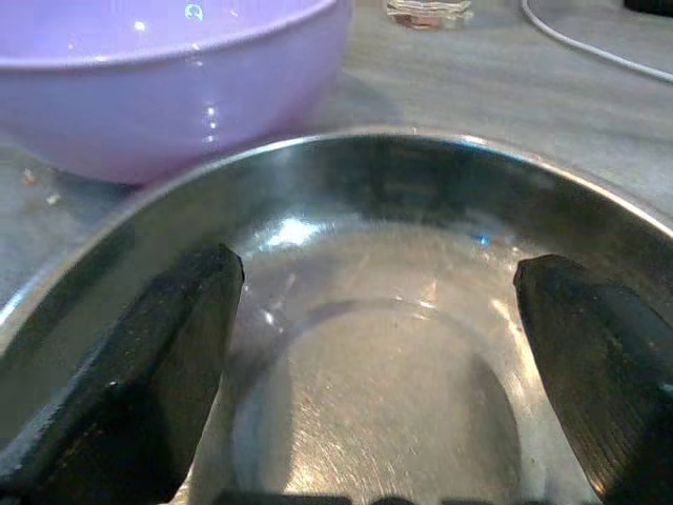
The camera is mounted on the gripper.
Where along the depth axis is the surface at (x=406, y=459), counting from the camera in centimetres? 10.1 centimeters
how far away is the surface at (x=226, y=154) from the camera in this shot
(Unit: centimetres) 12.5 centimeters
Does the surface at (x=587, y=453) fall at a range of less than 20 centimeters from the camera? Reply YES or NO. YES
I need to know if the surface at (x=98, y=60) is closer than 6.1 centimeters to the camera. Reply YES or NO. NO
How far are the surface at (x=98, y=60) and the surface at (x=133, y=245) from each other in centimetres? 4.6 centimeters
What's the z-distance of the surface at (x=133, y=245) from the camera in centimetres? 11.5 centimeters
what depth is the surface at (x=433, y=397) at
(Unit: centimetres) 11.1 centimeters
